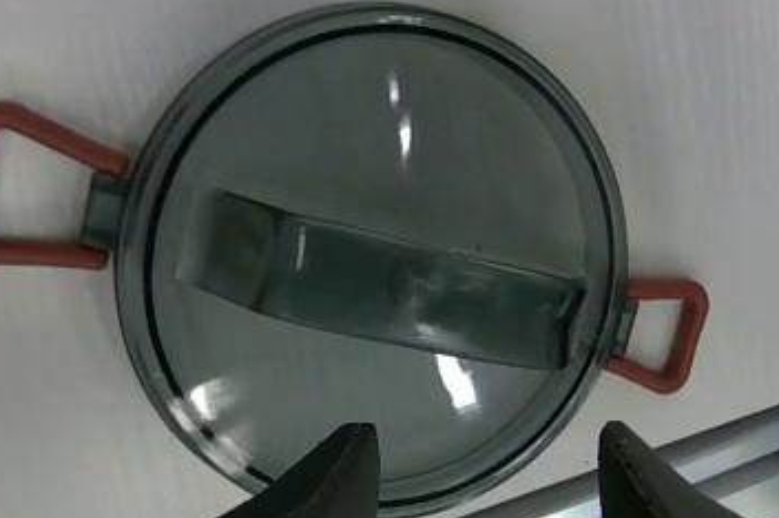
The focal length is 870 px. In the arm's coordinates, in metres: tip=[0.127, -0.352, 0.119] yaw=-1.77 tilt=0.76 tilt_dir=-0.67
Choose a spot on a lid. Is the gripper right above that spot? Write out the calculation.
Lid: pixel (412, 149)
Where the gripper would land: (341, 335)
Error right in the picture ≈ 0.021 m
Error up in the picture ≈ 0.050 m
Picture right, in the arm's axes = (cos(yaw), sin(yaw)) = (cos(-1.77), sin(-1.77)) = (-0.198, -0.980)
Picture up, in the arm's axes = (-sin(yaw), cos(yaw)) = (0.980, -0.198)
Move = error right × picture right + error up × picture up = 0.021 × (-0.198, -0.980) + 0.050 × (0.980, -0.198) = (0.045, -0.030) m
Goal = tip + move = (0.127, -0.352) + (0.045, -0.030) = (0.172, -0.382) m
Distance to move = √(0.045² + (-0.030)²) = 0.054 m
Lined up (within 0.02 m)? 0.054 ≥ 0.02, so no
